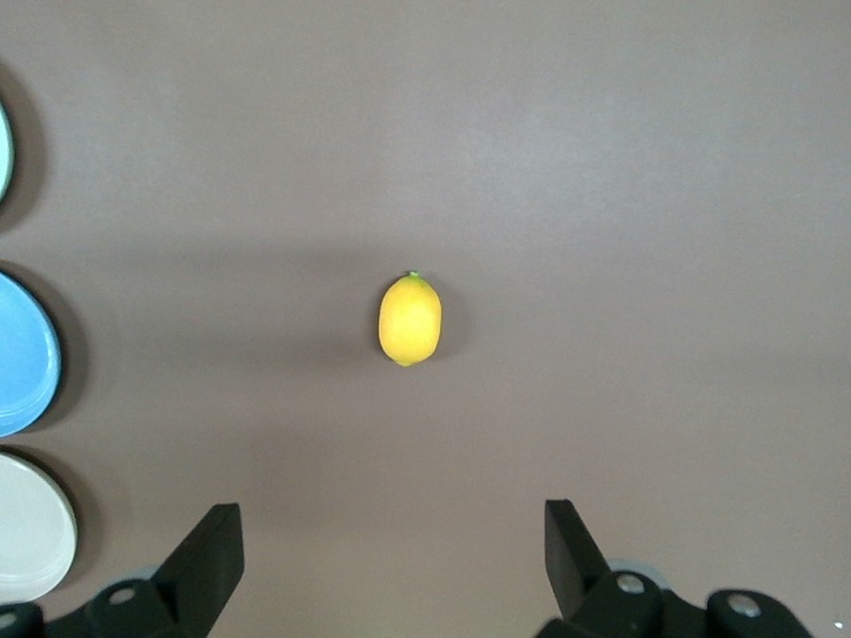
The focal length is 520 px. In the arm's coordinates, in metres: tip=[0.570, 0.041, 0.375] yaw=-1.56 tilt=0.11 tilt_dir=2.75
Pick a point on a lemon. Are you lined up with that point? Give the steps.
Lemon: at (408, 318)
Spot straight below the gripper: (428, 311)
Gap right in the image: about -0.018 m
Gap up in the image: about -0.006 m
Image right, in the arm's axes = (cos(yaw), sin(yaw)) = (cos(-1.56), sin(-1.56)) = (0.011, -1.000)
Image up, in the arm's axes = (-sin(yaw), cos(yaw)) = (1.000, 0.011)
Move = gap right * image right + gap up * image up = -0.018 * (0.011, -1.000) + (-0.006) * (1.000, 0.011) = (-0.006, 0.018) m
Goal = tip + move = (0.570, 0.041) + (-0.006, 0.018) = (0.564, 0.059) m
Distance to move = sqrt((-0.006)^2 + 0.018^2) = 0.019 m
Lined up (within 0.02 m)? 0.019 < 0.02, so yes
